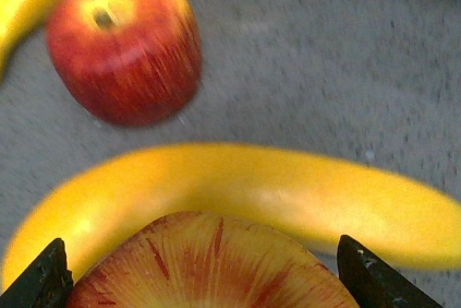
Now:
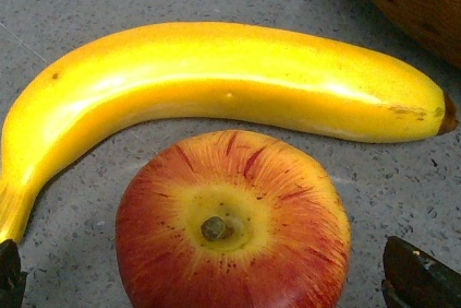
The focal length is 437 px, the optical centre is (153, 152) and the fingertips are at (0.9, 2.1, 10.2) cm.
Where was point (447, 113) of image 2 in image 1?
out of view
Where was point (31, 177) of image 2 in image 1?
[1, 33]
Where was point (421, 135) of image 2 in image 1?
out of view
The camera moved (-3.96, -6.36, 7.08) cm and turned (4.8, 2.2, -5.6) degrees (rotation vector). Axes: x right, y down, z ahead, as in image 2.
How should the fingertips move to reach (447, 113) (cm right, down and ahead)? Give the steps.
Same point in image 1: out of view, so can't triangulate
Depth ≈ 16.8 cm
Right of the camera ≈ 11.5 cm
Down from the camera ≈ -1.5 cm
From the fingertips = (right, down, depth) − fingertips = (11.5, -1.5, 16.8) − (0.9, 2.1, 10.2) = (10.6, -3.6, 6.6) cm
If I closed now, would that point be between the fingertips? no
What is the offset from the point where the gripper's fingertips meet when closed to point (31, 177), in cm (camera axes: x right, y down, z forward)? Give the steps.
Same point in image 1: (1, 33)
Lens distortion: small
With the camera's turn undone = (1, 33) rotated by (-4.8, -2.2, 5.6) degrees = (-4, 55)
Shift in y = 55 − 177 = -122 px
Pixels from centre = 55 − 152 = -97 px
Depth = (focal length × move down − pixels from centre × move ahead) / shift = (437 × (-6.36) − (-97) × 7.08) / (-122) = (-2779.32 − (-686.76)) / (-122) = -2092.56 / (-122) = 17.2 cm
Right of the camera = (x − centre x) × depth / focal length = (31 − 153) × 17.2 / 437 = -4.8 cm
Down from the camera = (y − centre y) × depth / focal length = (177 − 152) × 17.2 / 437 = 1.0 cm
From the fingertips = (right, down, depth) − fingertips = (-4.8, 1.0, 17.2) − (0.9, 2.1, 10.2) = (-5.7, -1.1, 7.0) cm
If I closed now, would that point be between the fingertips? no
